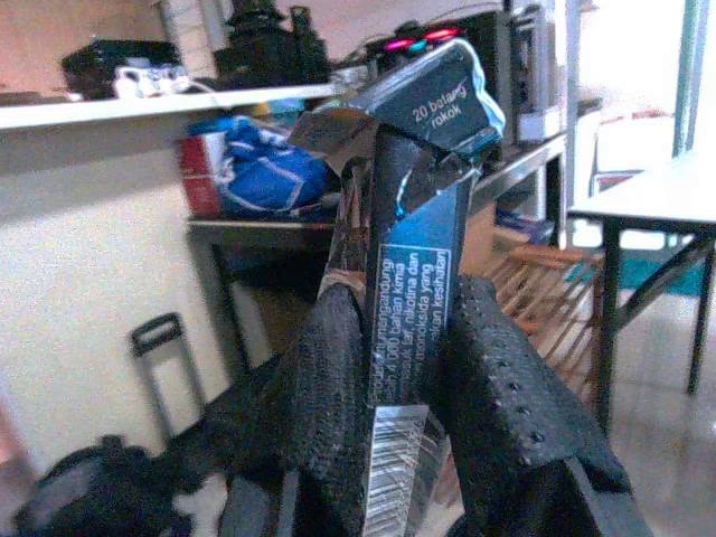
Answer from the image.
which farther the surface at (250, 126) vs the surface at (118, 459)	The surface at (250, 126)
distance from camera to the crushed cigarette pack	81 millimeters
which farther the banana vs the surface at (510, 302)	Not in view
the surface at (426, 433) to the surface at (693, 365) dist	1442 millimeters
